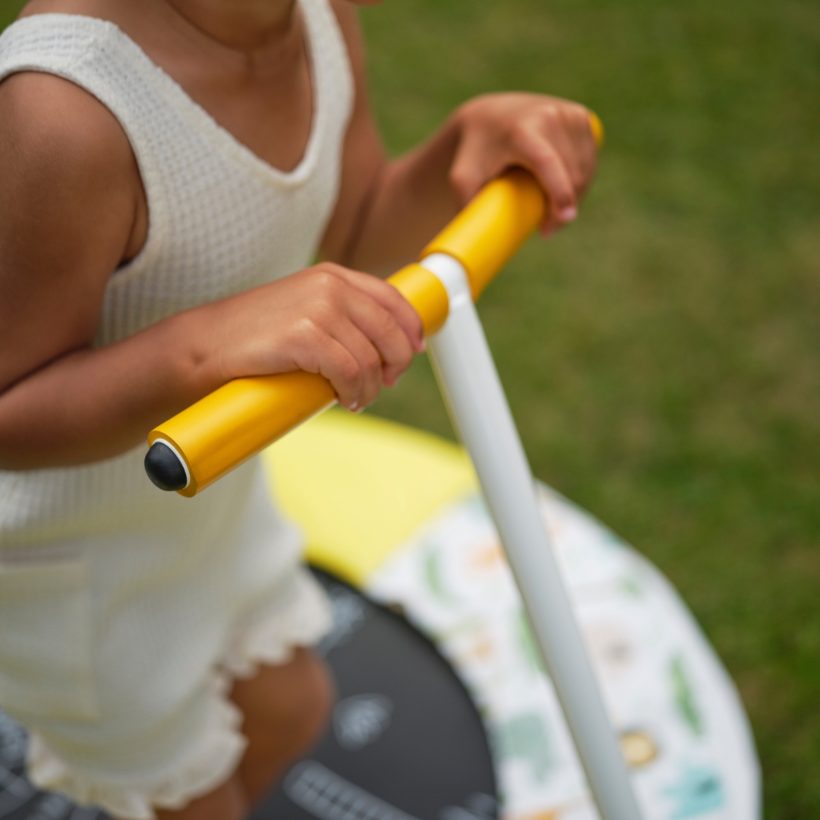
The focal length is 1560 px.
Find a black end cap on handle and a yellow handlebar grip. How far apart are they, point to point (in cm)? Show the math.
Black end cap on handle: at (165, 468), depth ≈ 73.6 cm
Yellow handlebar grip: at (309, 395), depth ≈ 78.0 cm
Difference across the image ≈ 7.4 cm
Depth difference = 78.0 - 73.6 = 4.4 cm
Straight-line distance = √(difference across the image² + depth difference²) = √(7.4² + 4.4²) = 8.6 cm
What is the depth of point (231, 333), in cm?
79.6
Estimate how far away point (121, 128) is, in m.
0.811
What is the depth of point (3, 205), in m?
0.790
